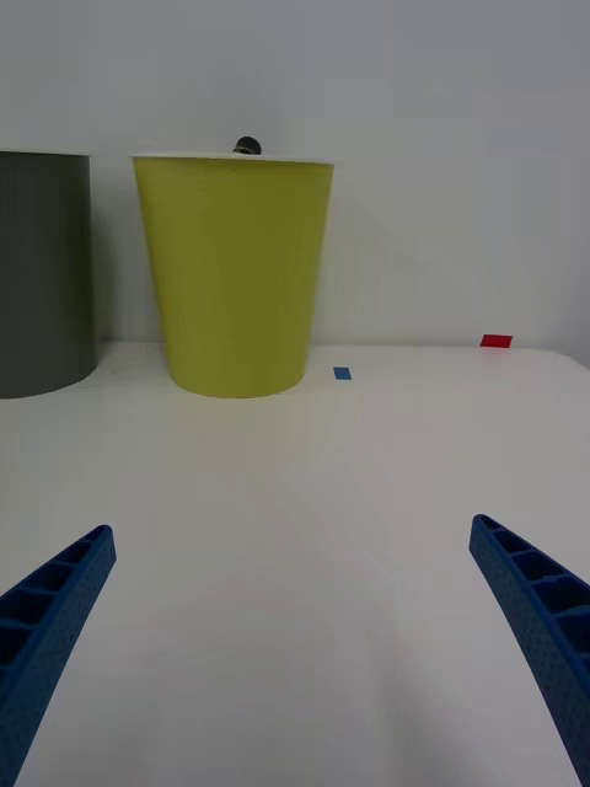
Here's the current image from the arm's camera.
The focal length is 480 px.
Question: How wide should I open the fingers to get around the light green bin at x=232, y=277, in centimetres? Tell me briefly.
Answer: I'd estimate 17.2 centimetres.

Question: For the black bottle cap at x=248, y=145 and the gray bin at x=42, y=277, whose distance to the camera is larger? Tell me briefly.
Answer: The black bottle cap, it's more distant.

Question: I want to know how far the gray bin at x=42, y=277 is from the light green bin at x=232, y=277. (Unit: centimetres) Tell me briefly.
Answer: I get 18.2 centimetres.

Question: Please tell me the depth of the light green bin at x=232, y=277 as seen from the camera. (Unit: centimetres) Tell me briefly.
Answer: About 44.4 centimetres from the camera.

